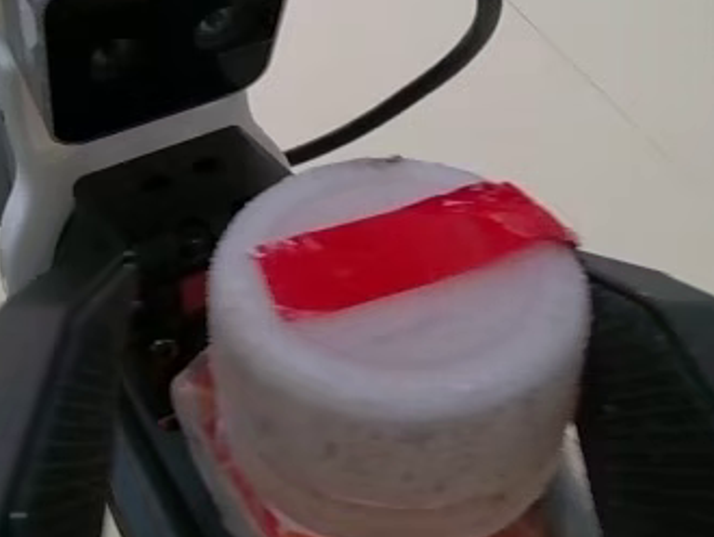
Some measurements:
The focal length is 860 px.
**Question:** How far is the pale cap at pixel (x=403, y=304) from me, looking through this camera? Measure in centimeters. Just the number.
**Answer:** 9.0

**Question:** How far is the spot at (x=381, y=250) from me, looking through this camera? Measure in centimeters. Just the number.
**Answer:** 9.5

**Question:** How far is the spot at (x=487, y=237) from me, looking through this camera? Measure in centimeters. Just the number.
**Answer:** 9.6

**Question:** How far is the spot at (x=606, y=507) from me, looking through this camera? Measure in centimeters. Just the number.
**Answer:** 8.7

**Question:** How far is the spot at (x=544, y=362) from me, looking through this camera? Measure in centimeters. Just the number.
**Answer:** 8.6

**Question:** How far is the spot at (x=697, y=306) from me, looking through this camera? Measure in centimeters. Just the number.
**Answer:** 8.3

